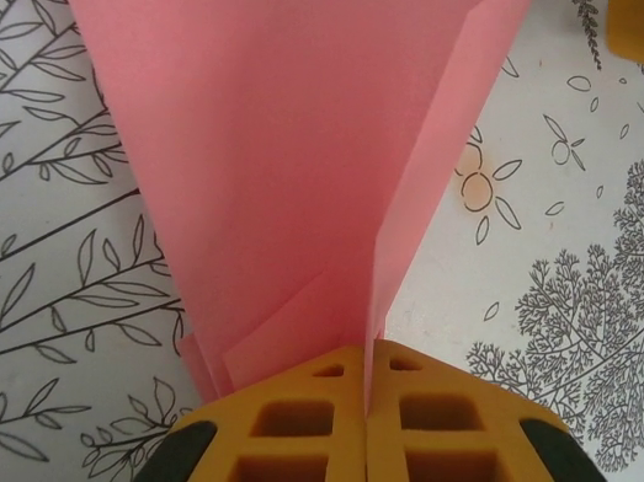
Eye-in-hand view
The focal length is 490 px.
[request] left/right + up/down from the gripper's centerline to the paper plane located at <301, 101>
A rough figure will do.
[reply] 0 inches left / 2 inches up
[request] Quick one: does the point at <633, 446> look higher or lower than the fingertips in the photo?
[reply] lower
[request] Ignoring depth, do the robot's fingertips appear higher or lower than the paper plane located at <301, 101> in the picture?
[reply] lower
